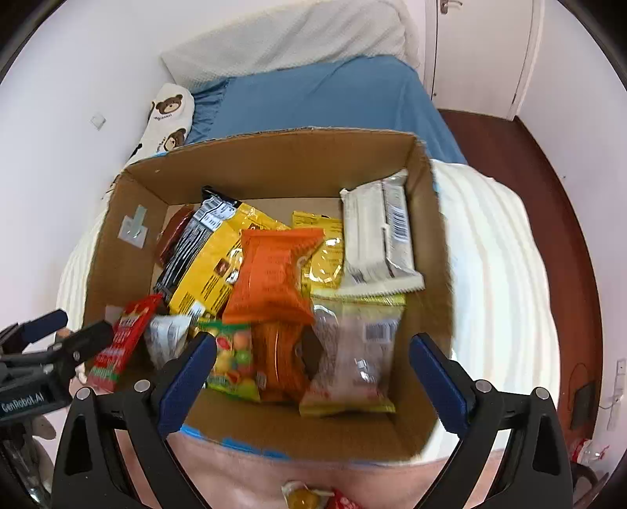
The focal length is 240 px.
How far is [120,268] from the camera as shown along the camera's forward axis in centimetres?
25.1

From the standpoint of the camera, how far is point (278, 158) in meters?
0.232

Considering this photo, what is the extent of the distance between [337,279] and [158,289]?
228 mm

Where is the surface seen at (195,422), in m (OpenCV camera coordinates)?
(-0.103, 0.139, 0.160)

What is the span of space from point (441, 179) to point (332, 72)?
1.300 m

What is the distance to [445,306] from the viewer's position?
154 millimetres

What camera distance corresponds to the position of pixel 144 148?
40.43 inches

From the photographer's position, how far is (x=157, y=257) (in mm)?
292

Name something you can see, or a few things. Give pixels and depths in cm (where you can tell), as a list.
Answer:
- blue bed (321,98): 103.0 cm
- orange packet (274,270): 21.4 cm
- open cardboard box (274,157): 23.0 cm
- egg packet (302,499)

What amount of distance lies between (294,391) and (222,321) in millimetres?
104

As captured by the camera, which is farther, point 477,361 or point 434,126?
point 434,126

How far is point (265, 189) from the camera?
0.943ft

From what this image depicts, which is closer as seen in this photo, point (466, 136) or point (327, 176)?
point (327, 176)

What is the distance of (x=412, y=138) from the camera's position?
7.34 inches

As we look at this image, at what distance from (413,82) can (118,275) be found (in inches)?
60.15

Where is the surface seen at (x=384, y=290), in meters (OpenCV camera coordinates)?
(0.066, 0.024, 0.215)

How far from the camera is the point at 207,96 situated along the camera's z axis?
128.0cm
